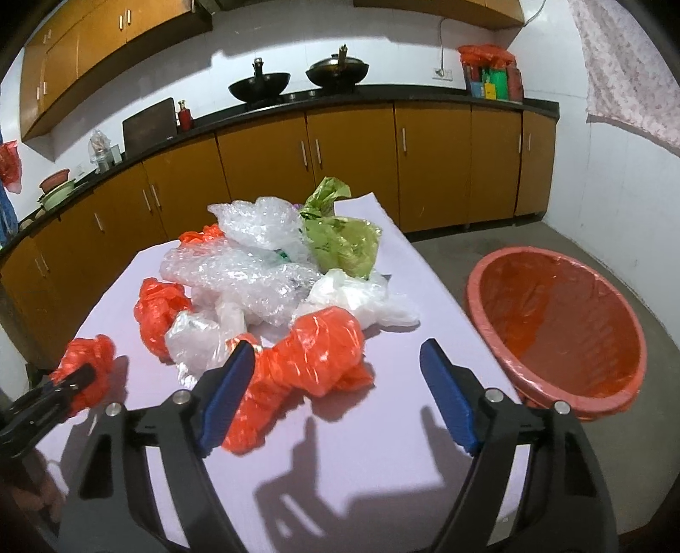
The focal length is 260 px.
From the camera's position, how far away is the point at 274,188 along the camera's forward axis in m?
1.038

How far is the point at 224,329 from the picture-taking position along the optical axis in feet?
0.660

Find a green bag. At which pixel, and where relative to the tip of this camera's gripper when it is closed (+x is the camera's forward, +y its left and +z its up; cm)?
[344, 243], offset (12.8, -0.5, 6.9)

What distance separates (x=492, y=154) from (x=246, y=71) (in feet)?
4.778

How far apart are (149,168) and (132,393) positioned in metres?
1.081

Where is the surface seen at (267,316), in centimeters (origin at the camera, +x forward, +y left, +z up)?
(21.4, 6.0, -3.4)

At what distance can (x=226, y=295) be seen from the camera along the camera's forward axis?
8.64 inches

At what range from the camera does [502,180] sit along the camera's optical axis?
3.811ft

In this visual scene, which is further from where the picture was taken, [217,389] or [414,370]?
[414,370]

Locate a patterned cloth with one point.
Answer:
(629, 64)

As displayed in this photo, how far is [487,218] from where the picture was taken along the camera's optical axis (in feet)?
4.229

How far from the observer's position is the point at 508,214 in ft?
4.225

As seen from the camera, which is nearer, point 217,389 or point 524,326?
point 217,389

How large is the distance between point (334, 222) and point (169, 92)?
5.546 ft

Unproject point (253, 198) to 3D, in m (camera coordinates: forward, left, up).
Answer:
(1.043, 0.365, 0.330)

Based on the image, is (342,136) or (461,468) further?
(342,136)

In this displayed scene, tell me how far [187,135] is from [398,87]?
49.55 inches

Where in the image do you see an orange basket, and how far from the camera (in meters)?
(556, 328), 0.313 meters

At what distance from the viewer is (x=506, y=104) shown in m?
0.914

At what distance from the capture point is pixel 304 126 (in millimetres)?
916
